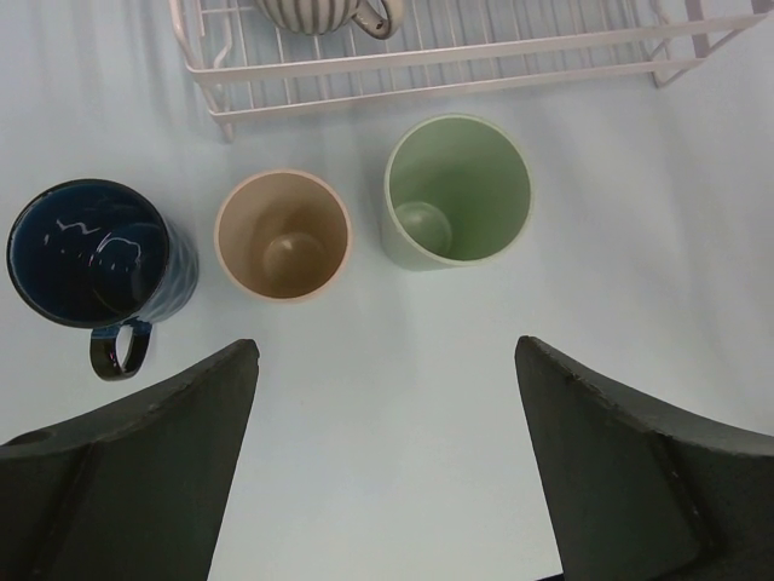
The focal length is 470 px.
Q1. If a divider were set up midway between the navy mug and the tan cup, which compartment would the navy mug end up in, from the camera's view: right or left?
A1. left

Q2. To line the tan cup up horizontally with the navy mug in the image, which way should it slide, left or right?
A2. left

